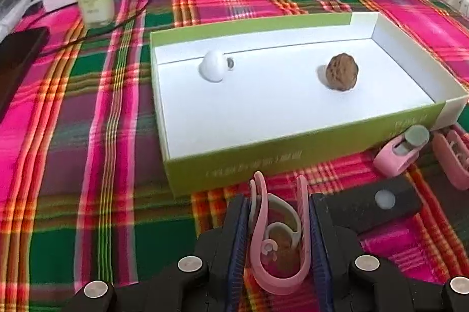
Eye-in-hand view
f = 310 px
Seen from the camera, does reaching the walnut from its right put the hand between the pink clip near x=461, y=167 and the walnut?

yes

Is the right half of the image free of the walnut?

no

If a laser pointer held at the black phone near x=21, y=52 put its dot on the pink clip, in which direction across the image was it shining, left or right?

right

